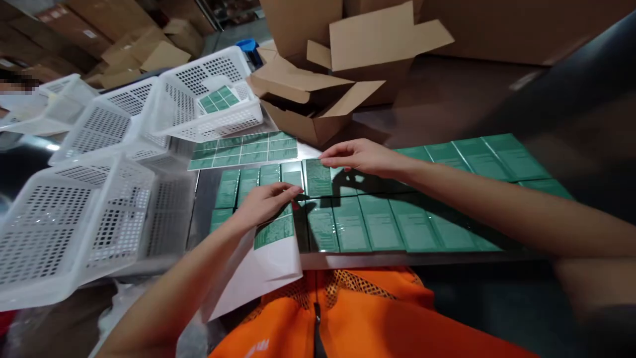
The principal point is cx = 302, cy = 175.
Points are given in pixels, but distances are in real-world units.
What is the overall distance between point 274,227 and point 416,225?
233mm

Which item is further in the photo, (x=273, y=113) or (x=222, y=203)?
(x=273, y=113)

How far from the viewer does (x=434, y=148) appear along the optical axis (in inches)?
12.19

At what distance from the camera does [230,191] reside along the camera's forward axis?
364 mm

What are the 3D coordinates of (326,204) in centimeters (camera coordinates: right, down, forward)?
(4.6, 7.4, 30.3)

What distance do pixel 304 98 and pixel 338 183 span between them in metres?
0.207

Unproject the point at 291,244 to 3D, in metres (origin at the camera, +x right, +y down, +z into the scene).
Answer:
(-0.014, 0.110, 0.191)

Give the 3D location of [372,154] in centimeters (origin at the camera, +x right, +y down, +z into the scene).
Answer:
(9.5, -4.0, 21.5)

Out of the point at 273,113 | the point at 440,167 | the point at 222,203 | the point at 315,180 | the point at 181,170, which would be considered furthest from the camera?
the point at 181,170

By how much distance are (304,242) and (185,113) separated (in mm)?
657

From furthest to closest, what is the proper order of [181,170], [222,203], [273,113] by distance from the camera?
1. [181,170]
2. [273,113]
3. [222,203]

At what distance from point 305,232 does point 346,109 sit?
0.961 ft

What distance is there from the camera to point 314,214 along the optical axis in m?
0.299

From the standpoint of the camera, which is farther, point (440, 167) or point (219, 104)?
point (219, 104)

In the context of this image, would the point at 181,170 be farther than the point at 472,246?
Yes

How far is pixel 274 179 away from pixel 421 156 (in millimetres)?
305

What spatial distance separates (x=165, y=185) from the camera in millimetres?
512

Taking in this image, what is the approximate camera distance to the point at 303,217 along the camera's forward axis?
0.999ft

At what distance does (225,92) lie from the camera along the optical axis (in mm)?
598

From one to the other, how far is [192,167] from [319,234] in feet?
1.473

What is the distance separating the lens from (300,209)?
312 millimetres

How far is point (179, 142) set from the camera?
0.582 metres

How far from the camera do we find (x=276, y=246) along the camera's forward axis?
0.664 ft
